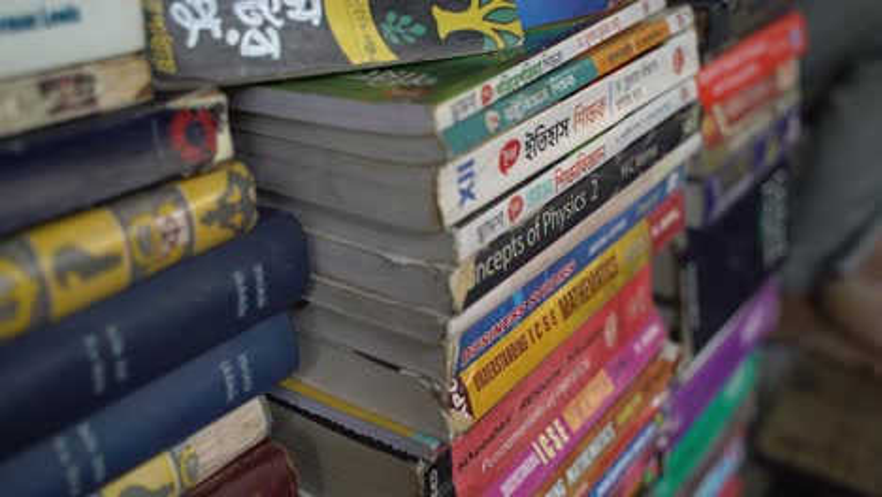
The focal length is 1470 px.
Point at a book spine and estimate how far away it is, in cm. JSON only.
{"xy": [560, 128], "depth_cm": 98.1}
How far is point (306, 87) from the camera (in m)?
0.919
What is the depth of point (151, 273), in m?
0.865
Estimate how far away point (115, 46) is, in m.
0.856
